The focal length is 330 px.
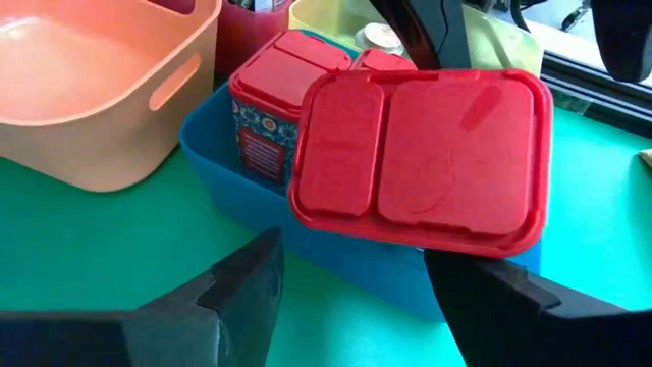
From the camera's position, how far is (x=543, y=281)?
6.9 centimetres

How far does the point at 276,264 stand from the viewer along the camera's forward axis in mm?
87

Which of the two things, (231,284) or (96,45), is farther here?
(96,45)

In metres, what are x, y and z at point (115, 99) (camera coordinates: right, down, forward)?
(-0.096, -0.038, 0.145)

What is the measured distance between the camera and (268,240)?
0.093 m

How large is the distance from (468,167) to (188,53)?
16.6cm

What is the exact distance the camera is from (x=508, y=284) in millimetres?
67

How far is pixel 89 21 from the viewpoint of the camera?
251mm

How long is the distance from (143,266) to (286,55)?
0.143m

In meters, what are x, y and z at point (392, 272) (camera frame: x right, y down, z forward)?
(0.031, 0.043, 0.163)

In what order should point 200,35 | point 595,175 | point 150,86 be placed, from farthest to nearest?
point 595,175 → point 200,35 → point 150,86

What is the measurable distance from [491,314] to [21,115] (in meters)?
0.293

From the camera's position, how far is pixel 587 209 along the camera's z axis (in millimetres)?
275

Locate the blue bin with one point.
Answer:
(219, 162)

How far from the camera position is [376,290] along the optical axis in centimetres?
19.2

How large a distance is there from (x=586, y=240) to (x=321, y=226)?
0.269 m

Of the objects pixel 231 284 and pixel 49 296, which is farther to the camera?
pixel 49 296

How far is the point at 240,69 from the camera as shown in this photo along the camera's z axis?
168mm
